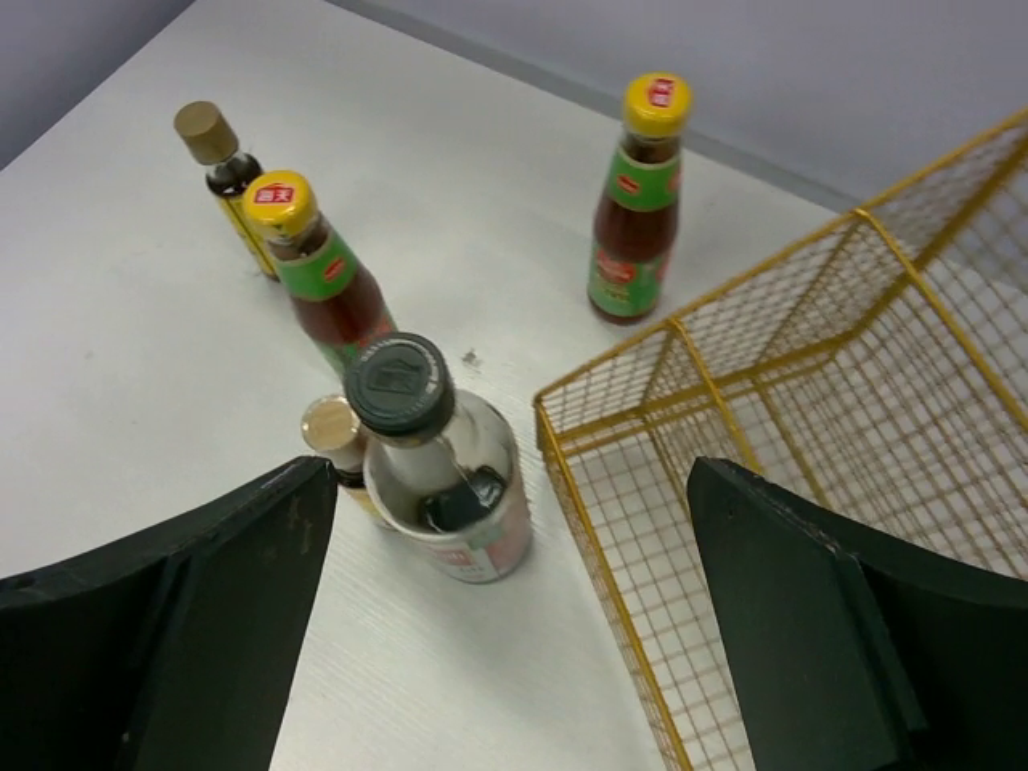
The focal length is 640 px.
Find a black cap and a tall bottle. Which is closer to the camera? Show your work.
Black cap: at (402, 397), depth: about 18.5 cm
Tall bottle: at (636, 212), depth: about 35.5 cm
Compare the depths: 18.5 < 35.5
Closer: black cap
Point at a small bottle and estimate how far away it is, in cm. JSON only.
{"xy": [201, 124], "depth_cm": 36.8}
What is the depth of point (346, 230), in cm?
51.7
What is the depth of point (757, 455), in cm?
41.5
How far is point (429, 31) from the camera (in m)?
0.624
